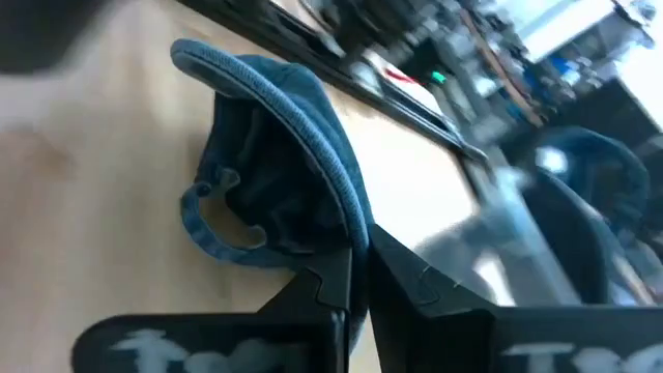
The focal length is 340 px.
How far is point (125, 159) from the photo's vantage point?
215mm

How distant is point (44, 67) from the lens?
206 mm

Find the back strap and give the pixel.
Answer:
[197,224]

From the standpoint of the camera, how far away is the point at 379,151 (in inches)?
18.54

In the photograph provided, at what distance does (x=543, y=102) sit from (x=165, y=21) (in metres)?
3.602

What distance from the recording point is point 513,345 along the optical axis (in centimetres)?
3.5

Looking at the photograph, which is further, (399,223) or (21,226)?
(399,223)

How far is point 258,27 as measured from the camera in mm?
372

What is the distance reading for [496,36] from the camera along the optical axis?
3.350m

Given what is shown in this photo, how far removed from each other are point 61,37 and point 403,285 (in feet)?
0.907

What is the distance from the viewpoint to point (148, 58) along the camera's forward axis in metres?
0.269

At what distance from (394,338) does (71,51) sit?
0.272 metres

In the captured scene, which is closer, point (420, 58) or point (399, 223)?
point (399, 223)

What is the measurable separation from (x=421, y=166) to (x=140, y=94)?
1.374ft

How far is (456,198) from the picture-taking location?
0.590 metres

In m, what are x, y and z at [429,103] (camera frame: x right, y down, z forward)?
(0.218, -0.179, 0.739)

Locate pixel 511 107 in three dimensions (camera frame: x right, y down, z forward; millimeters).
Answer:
(1687, -719, 3118)

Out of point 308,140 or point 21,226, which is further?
point 21,226
